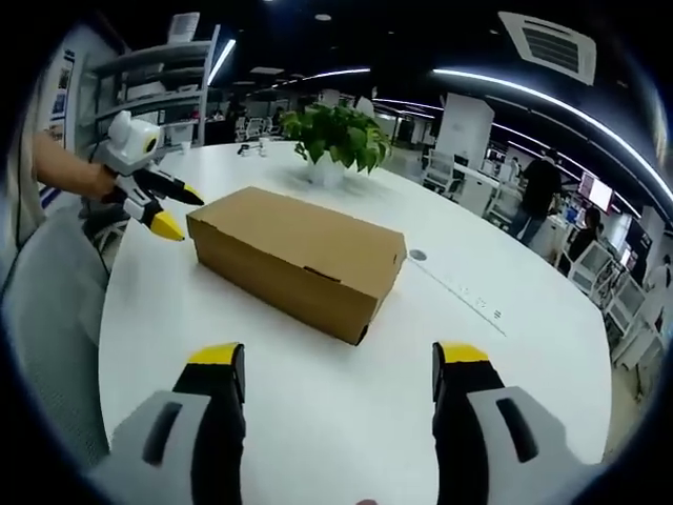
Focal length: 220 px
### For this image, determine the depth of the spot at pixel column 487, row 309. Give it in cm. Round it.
The camera is 33 cm from the spot at pixel column 487, row 309.

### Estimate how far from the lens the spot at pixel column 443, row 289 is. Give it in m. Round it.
Close to 0.37 m.

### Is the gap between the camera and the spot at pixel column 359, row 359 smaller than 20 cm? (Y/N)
N

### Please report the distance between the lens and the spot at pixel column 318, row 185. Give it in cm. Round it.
Close to 75 cm.

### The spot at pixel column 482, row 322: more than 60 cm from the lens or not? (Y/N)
N

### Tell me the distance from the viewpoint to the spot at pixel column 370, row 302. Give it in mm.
Looks like 204 mm.

